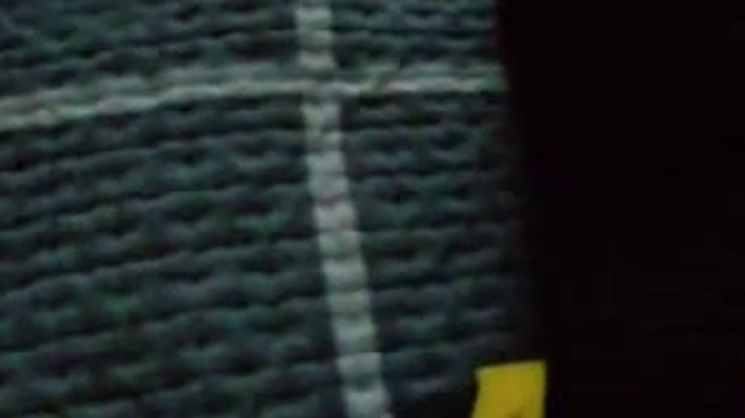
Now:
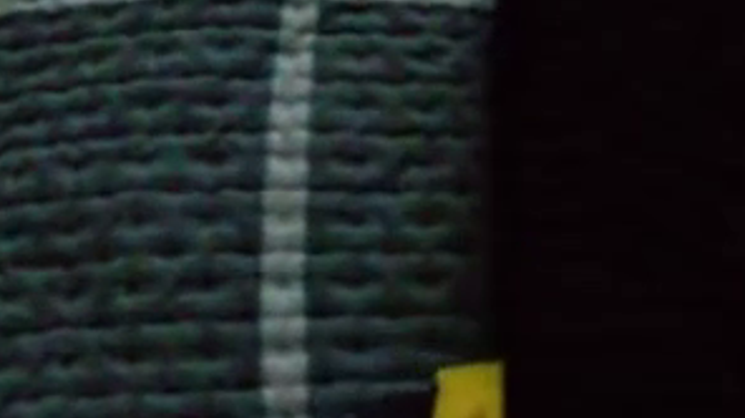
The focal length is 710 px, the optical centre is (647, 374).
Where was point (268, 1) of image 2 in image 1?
[288, 100]
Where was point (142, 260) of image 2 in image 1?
[216, 382]
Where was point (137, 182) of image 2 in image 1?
[193, 302]
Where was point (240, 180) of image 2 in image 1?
[301, 287]
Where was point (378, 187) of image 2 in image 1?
[432, 279]
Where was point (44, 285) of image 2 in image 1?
out of view
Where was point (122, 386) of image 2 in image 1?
out of view
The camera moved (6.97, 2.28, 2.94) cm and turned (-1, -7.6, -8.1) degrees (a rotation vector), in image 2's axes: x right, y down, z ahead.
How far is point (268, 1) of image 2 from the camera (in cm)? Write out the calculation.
Match in image 1: (288, 100)
Lens distortion: too large to triangulate
Depth ~ 27.7 cm
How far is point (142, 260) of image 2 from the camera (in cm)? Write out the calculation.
Match in image 1: (216, 382)
Lens distortion: too large to triangulate
Depth ~ 24.4 cm
